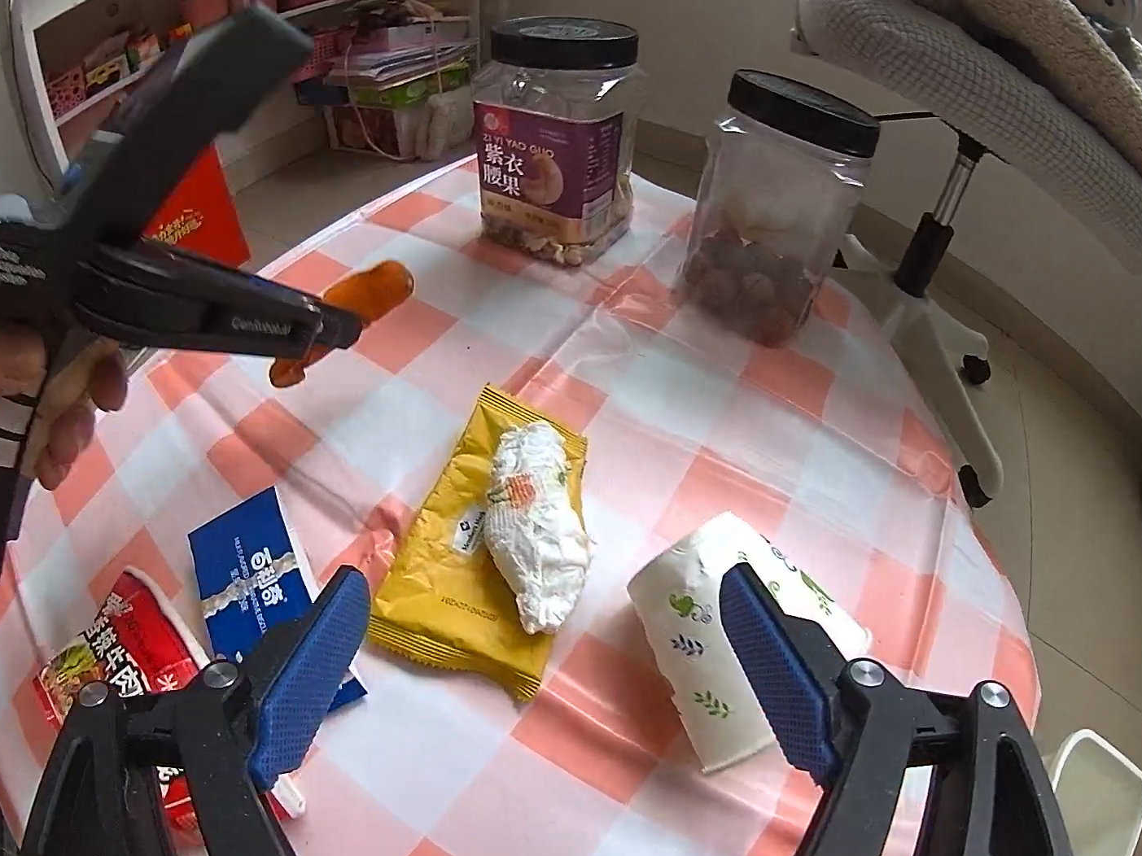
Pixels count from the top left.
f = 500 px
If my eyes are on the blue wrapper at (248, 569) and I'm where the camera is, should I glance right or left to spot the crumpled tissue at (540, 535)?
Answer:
Right
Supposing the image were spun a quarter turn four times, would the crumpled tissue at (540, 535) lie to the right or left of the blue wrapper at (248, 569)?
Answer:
Right
